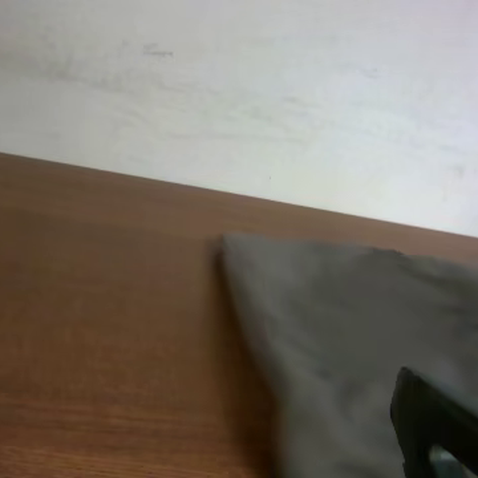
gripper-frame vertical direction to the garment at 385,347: down
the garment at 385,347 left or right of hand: right
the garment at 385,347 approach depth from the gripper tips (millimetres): 232
